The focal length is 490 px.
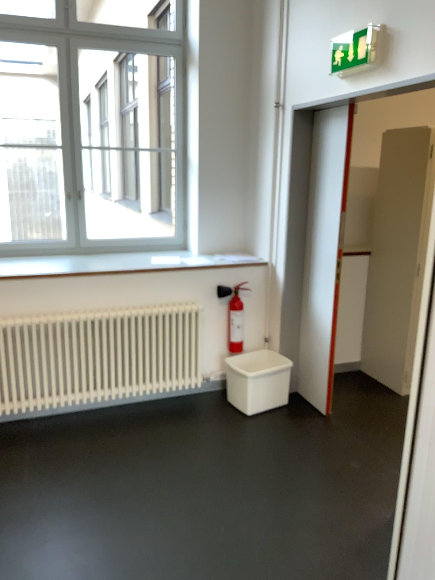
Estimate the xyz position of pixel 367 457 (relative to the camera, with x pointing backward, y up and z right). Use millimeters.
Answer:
(-2824, -1001, 865)

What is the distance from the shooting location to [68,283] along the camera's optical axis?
316 cm

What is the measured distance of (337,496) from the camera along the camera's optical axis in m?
2.48

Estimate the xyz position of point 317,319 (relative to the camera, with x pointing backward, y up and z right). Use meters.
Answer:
(-3.26, -0.24, 0.67)

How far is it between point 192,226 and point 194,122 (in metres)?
0.79

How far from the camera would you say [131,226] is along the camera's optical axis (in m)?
4.04

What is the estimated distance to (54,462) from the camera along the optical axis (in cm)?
274

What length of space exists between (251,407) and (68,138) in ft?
7.66

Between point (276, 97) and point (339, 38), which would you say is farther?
point (276, 97)

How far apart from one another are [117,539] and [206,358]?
4.76 feet

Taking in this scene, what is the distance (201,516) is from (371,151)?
10.0 ft

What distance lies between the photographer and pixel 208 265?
3.47 metres

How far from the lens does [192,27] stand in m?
3.60

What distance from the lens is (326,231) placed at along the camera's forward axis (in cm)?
310

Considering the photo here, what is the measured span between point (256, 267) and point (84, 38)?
80.5 inches

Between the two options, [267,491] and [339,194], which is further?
[339,194]

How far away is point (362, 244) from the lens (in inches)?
163

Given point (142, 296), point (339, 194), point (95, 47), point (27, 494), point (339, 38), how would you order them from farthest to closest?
point (95, 47) > point (142, 296) > point (339, 194) > point (339, 38) > point (27, 494)

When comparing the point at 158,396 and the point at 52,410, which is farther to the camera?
the point at 158,396

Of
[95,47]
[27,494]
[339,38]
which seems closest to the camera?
[27,494]

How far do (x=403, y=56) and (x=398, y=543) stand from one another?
2.03 m

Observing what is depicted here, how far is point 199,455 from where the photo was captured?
9.30 ft

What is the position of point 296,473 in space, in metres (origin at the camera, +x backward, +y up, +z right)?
(-2.67, -1.03, 0.44)
